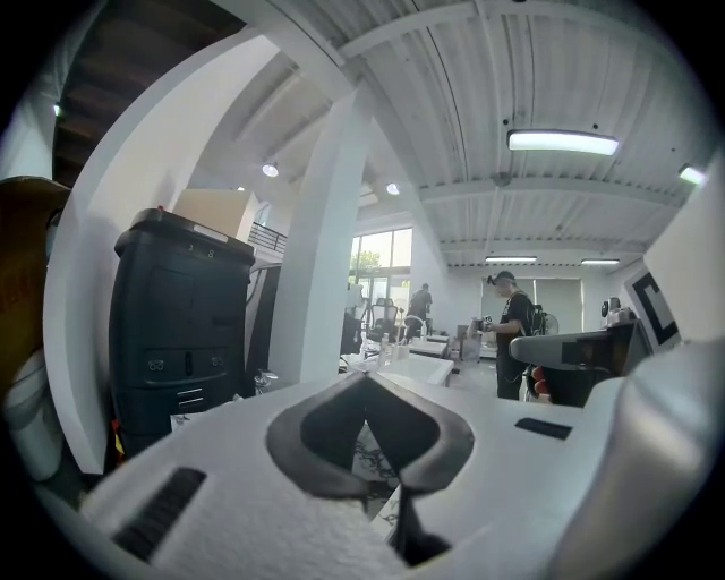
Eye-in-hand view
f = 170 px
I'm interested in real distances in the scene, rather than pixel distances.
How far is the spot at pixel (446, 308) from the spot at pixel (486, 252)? Roughly 2.05 m
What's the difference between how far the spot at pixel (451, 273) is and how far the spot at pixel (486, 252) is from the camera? Roughly 1.58 m
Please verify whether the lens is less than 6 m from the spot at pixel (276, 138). Yes
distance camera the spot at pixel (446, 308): Roughly 4.70 m
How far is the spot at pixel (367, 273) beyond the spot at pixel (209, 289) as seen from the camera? Roughly 6.23 m
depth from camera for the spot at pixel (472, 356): Roughly 3.97 m
